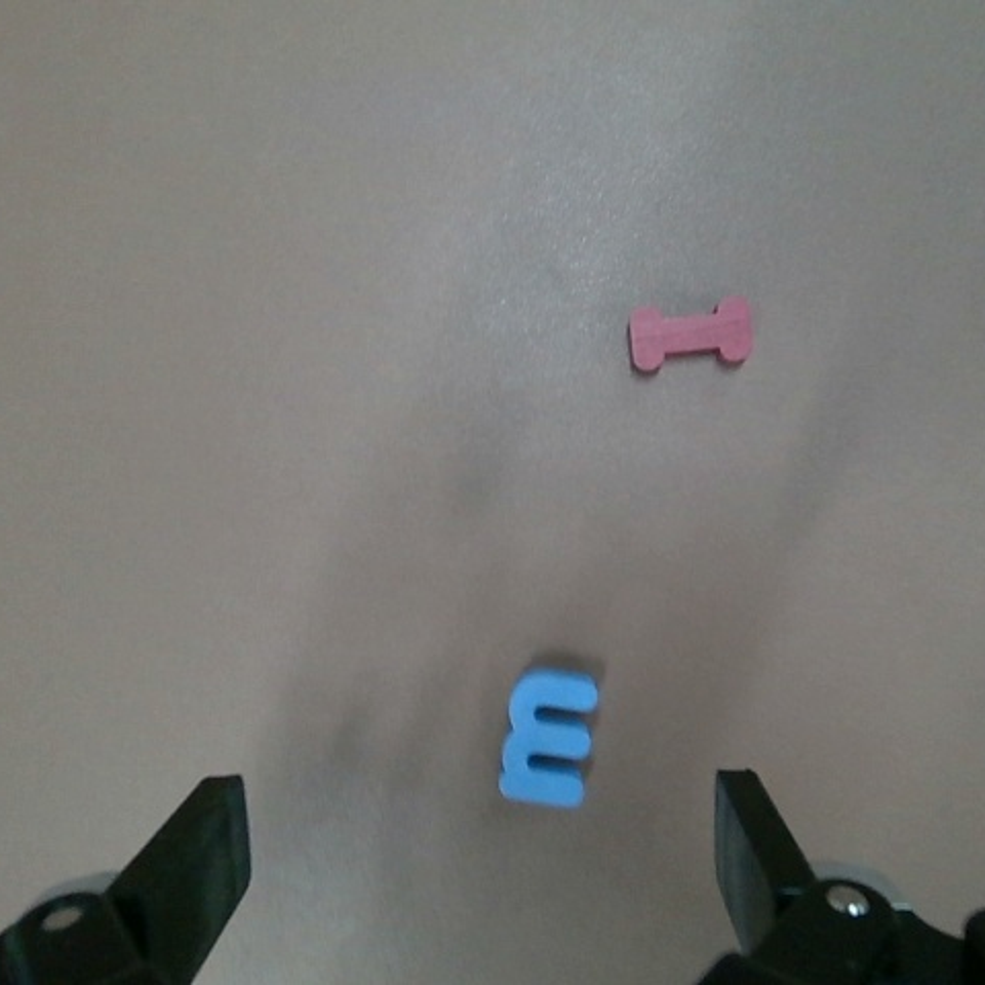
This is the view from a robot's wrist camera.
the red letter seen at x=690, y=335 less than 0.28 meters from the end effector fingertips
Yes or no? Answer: Yes
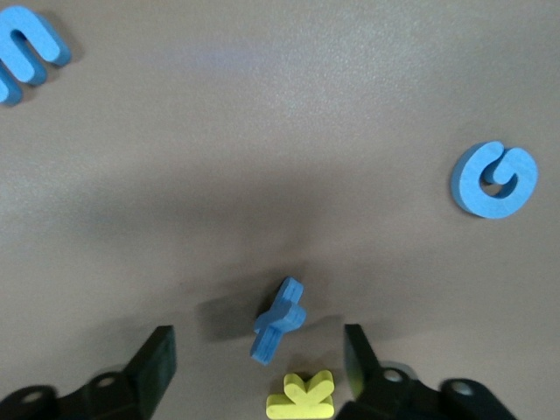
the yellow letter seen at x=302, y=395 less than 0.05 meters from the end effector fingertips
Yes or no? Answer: Yes
